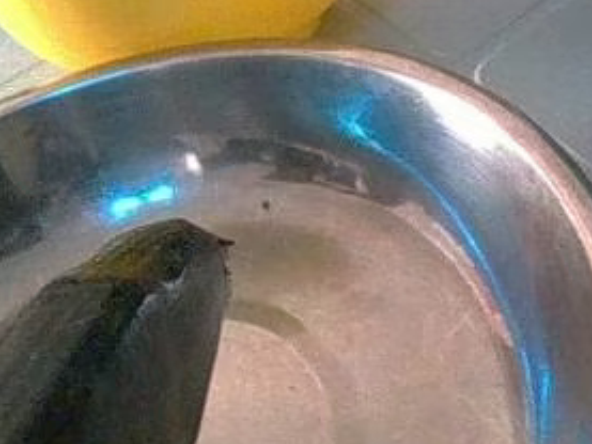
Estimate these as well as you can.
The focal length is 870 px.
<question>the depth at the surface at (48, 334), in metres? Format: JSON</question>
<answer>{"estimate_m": 0.074}</answer>
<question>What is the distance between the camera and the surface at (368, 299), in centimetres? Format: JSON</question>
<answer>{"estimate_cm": 15.5}</answer>
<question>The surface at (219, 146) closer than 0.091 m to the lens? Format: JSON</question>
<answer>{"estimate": false}</answer>
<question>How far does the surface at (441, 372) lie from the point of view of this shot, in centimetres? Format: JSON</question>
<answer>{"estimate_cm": 14.0}</answer>
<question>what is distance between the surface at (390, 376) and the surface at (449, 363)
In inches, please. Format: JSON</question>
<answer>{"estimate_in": 0.4}</answer>
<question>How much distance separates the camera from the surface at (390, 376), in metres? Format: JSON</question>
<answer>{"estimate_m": 0.143}</answer>
